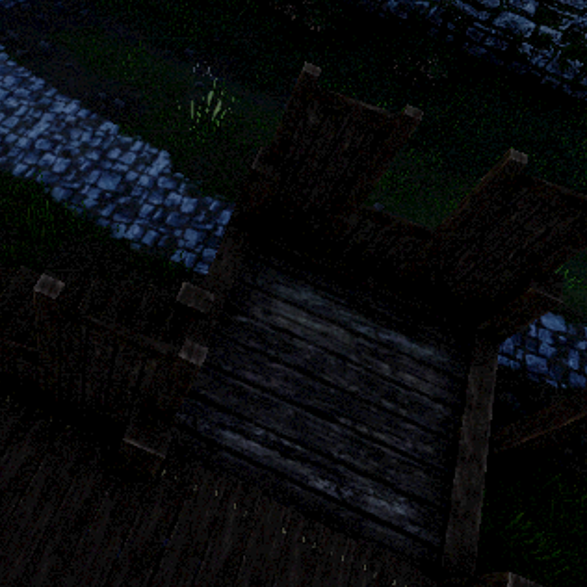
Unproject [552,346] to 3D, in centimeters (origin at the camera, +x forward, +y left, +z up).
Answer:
(1084, -413, -86)

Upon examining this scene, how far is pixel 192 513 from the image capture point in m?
5.18

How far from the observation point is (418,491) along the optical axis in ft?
20.1

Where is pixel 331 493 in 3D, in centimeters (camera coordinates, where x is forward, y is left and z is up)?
(581, -28, -187)

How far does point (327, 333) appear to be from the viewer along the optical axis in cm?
665

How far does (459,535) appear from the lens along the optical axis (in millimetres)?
5967

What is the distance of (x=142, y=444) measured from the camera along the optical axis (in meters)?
4.31

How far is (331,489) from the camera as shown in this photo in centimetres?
583

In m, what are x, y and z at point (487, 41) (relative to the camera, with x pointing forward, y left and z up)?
(18.96, -5.64, 7.63)

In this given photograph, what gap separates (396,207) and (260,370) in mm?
7634

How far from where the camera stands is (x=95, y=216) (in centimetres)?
1078

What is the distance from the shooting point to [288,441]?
5.91 m

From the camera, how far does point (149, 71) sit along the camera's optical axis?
45.7ft
